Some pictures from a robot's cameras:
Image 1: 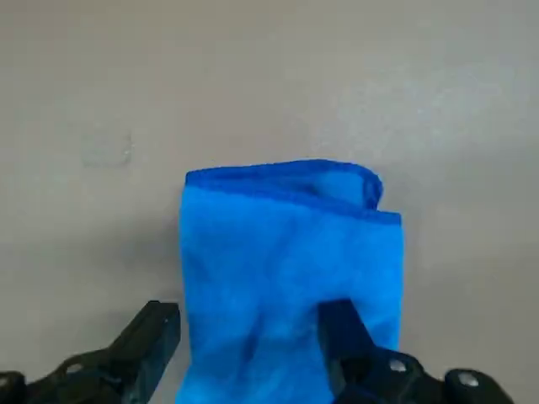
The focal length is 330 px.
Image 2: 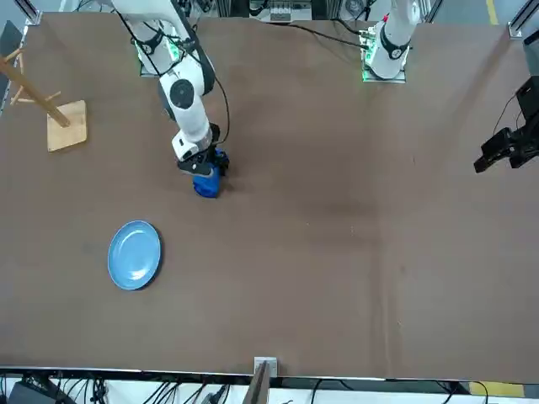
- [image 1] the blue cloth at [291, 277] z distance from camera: 14.3 cm
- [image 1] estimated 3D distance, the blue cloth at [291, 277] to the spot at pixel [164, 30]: 14.9 cm
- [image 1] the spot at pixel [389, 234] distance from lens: 14.0 cm
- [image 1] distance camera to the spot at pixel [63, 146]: 18.6 cm
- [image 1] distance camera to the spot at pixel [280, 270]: 14.3 cm
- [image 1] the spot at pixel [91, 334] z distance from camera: 19.3 cm
